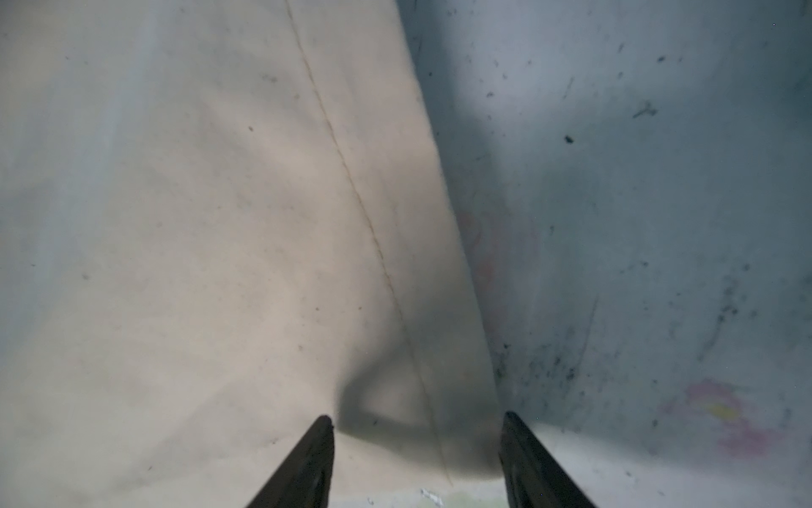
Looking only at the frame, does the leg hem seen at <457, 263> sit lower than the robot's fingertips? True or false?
false
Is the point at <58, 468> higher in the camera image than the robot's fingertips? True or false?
false
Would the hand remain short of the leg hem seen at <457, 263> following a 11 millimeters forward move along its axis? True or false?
true
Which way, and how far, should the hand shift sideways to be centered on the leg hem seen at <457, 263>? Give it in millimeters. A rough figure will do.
right: 16 millimeters
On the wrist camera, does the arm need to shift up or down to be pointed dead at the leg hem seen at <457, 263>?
up
